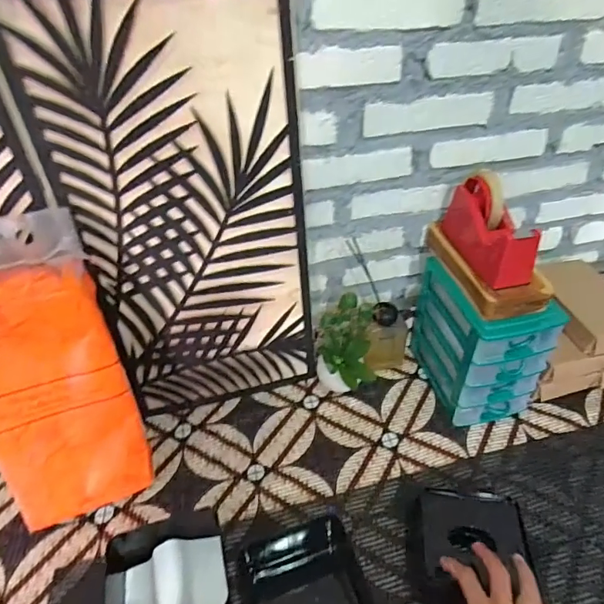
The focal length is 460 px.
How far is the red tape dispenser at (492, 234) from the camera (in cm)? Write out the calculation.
Endpoints: (454, 188), (530, 282)
True span ≈ 16.7 cm
Span in the image = √((530 − 454)² + (282 − 188)²) = 121 px
Distance = focal length × true span ÷ span in the image = 460 × 16.7 ÷ 121 = 63.5 cm
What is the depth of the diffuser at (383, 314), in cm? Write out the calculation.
Endpoints: (354, 238), (373, 372)
True span ≈ 23.2 cm
Span in the image = √((373 − 354)² + (372 − 238)²) = 135 px
Distance = focal length × true span ÷ span in the image = 460 × 23.2 ÷ 135 = 79.1 cm
